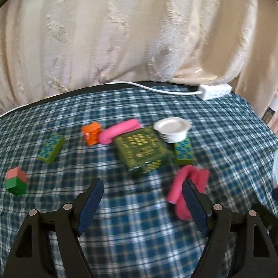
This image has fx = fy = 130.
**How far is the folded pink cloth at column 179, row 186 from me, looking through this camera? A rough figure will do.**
16 centimetres

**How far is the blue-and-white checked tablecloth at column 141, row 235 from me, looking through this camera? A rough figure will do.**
13 centimetres

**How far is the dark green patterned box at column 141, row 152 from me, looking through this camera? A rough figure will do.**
18 centimetres

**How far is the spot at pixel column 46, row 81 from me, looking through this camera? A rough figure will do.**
32 centimetres

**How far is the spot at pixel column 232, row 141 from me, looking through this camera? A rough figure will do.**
25 centimetres

